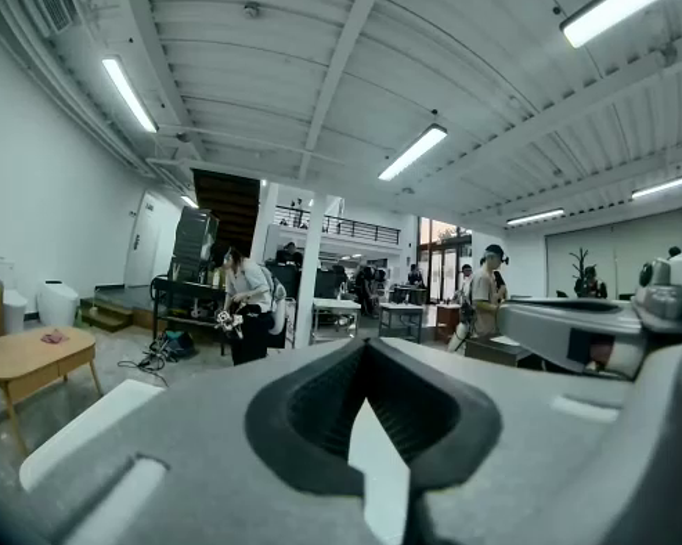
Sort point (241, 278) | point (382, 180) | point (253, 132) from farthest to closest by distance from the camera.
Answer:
point (382, 180)
point (253, 132)
point (241, 278)

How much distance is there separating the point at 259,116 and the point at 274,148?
0.650 m

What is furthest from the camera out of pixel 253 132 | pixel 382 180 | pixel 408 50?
pixel 382 180

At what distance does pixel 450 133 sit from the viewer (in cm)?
175.5

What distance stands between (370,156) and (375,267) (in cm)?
229.9

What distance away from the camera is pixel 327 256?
452.2 cm

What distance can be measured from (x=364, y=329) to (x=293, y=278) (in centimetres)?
158.6

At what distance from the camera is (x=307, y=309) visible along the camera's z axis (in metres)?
3.232

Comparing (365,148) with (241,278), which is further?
(365,148)

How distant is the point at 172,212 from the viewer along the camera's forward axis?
13.489 feet

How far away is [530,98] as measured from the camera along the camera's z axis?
0.988 meters

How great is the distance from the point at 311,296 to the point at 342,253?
1.441m

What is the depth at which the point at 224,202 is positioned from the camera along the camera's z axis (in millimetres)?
3661

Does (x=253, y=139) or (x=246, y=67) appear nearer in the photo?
(x=246, y=67)

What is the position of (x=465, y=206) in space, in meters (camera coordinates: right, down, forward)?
(2.489, -1.268, 3.594)

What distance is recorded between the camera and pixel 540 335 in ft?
0.326

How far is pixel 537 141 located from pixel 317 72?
2440 millimetres

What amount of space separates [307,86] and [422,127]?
4.106 ft

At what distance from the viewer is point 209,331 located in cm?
269.2

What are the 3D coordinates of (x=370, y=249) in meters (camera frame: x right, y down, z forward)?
(0.583, -0.457, 4.174)

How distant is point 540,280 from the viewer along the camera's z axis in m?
3.569

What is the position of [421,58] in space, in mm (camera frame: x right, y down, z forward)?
(566, -1579, 994)

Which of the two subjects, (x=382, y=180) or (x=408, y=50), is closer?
(x=408, y=50)
